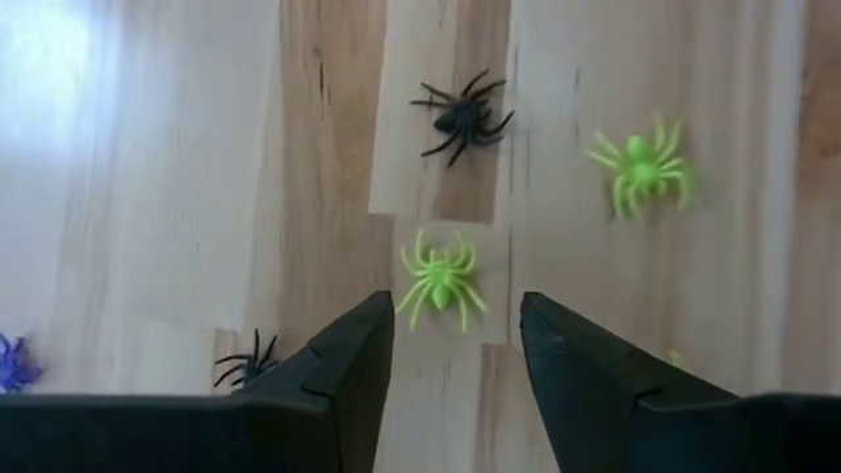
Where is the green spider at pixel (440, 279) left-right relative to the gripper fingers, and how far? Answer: 0.5 centimeters left
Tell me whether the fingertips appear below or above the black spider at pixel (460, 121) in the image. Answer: below
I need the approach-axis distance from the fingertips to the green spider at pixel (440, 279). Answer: approximately 3.1 centimeters
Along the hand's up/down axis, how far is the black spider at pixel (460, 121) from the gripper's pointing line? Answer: 4.4 centimeters up
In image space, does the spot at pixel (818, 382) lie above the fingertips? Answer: no
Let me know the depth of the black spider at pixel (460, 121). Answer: approximately 14.0 centimeters
